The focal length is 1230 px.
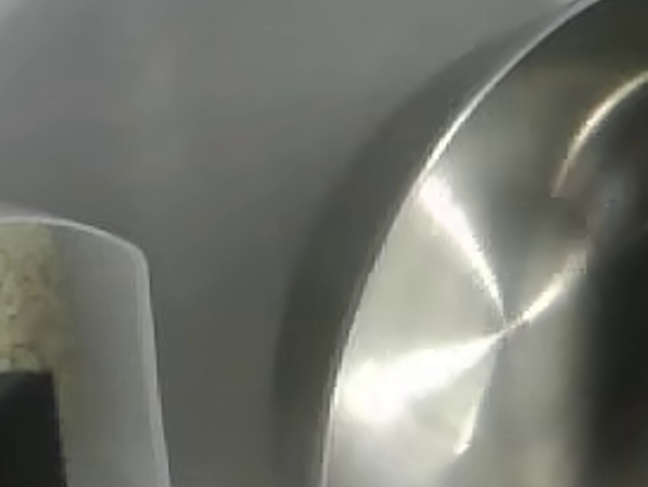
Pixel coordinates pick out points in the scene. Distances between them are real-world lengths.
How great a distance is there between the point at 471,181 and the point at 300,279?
0.054 metres

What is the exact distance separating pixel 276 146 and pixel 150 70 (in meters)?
0.039

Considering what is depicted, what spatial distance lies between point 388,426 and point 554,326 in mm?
57

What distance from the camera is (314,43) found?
32.8cm

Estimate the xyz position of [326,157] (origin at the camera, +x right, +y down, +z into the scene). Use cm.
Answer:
(0.1, -2.3, 33.7)

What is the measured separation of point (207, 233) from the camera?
1.071 feet

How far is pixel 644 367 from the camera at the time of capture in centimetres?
35.3

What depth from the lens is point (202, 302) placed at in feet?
1.079

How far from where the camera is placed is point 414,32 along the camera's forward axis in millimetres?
341

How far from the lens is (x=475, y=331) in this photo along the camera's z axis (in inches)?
13.80

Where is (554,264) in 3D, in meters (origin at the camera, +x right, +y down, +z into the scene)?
(0.067, 0.007, 0.352)

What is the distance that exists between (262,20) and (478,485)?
143 millimetres

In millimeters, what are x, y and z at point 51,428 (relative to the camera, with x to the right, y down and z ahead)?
(-26, 18, 127)

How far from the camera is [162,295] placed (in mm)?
324

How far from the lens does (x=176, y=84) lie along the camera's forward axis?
1.036ft

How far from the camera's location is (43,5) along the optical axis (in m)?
0.299

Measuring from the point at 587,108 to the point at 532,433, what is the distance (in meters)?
0.096

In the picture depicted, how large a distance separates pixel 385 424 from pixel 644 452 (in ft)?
0.251
